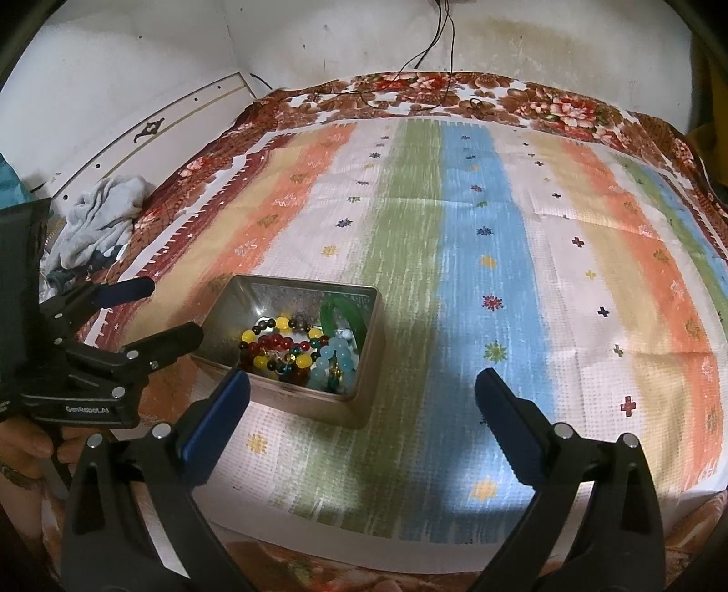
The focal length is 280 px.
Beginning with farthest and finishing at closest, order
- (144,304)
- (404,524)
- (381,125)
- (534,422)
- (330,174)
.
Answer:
(381,125)
(330,174)
(144,304)
(404,524)
(534,422)

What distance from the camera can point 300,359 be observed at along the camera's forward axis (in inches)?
9.40

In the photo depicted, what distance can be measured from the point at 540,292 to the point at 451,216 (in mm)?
163

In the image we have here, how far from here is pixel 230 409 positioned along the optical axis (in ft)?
0.274

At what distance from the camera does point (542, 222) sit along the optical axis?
33.4 centimetres

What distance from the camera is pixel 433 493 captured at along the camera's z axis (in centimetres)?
16.7

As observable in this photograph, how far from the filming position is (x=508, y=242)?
319 mm

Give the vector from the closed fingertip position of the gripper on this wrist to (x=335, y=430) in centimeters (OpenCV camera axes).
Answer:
(-2.5, 7.6, 8.3)

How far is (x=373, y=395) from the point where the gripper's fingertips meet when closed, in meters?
0.107

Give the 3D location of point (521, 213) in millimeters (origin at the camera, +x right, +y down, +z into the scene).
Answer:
(230, -119, 351)

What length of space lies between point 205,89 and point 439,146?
3.398 ft

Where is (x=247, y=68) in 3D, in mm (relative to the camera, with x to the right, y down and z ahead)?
(-569, -1100, 938)

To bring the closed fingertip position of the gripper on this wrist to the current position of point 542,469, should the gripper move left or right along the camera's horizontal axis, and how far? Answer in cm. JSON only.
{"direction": "right", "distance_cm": 4.5}

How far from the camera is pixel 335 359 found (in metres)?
0.241

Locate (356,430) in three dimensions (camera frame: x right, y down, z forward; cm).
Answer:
(-0.6, 11.0, 21.0)

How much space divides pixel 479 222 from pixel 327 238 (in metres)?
0.210

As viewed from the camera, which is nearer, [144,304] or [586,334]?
[586,334]

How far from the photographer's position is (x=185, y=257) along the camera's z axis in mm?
400

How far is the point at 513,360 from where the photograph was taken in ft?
0.723

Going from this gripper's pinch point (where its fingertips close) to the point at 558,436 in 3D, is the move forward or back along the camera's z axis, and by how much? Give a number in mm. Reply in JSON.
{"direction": "back", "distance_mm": 73}

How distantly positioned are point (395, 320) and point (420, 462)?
5.50 inches

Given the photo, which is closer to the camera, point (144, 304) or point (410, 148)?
point (144, 304)

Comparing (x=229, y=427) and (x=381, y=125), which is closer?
(x=229, y=427)

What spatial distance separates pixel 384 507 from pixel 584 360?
222 millimetres

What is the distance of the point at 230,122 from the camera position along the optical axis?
36.66 inches

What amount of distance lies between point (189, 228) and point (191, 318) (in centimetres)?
25.8

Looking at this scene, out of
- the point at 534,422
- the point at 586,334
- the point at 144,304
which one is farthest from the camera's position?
the point at 144,304
